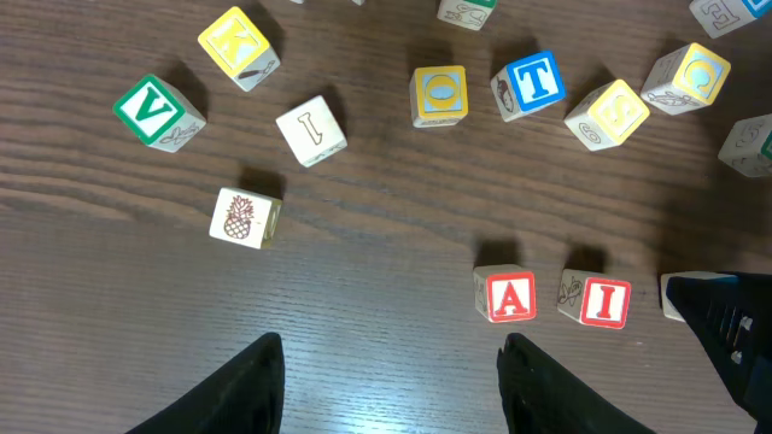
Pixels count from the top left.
> Would pushing the pineapple block at (245, 217) away from the cube at (688, 77) send it rightward in this image?
No.
> To drag a cursor across this photo from the cube at (688, 77) to the pineapple block at (245, 217), which way would you move the mouse, right or left?
Left.
